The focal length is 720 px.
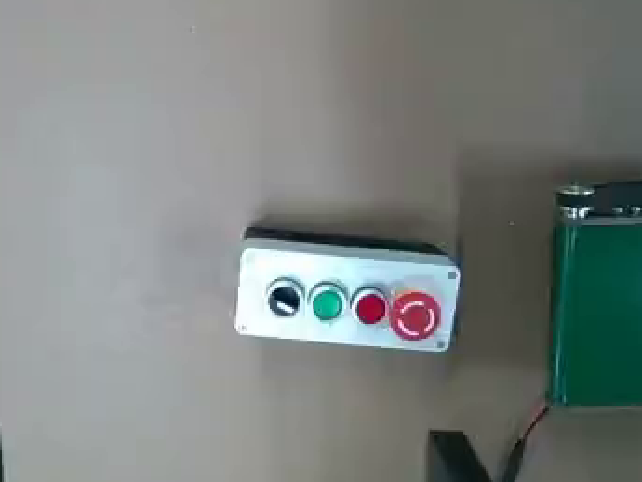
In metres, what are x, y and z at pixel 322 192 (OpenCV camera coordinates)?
(0.000, -0.041, 0.614)

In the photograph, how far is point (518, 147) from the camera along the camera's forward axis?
618 mm

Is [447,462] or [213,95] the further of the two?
[213,95]

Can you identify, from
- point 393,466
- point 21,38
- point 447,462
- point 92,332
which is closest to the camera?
point 447,462

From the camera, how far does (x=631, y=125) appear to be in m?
0.622

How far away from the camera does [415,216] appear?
62.6cm

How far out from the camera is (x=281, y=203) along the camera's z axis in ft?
2.011

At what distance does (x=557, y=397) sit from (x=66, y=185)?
1.451 feet

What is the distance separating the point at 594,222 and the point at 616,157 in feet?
0.289

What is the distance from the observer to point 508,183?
62.5 centimetres

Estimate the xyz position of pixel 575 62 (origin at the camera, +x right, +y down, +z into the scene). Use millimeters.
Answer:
(208, -147, 604)

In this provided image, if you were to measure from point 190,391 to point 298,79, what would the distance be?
0.961 feet

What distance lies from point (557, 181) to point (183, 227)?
1.050 ft

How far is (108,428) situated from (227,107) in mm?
312

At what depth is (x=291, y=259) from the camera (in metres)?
0.558

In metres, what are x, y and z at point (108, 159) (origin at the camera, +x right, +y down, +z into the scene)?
(-0.178, -0.069, 0.590)

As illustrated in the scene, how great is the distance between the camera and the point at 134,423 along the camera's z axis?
653mm

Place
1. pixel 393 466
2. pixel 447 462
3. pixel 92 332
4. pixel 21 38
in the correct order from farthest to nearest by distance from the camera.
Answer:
1. pixel 393 466
2. pixel 92 332
3. pixel 21 38
4. pixel 447 462

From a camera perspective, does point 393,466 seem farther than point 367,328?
Yes

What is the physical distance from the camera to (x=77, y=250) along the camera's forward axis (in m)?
0.607

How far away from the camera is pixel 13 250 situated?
23.71 inches

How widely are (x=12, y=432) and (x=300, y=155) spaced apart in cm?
36.5

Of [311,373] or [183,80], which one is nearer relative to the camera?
[183,80]
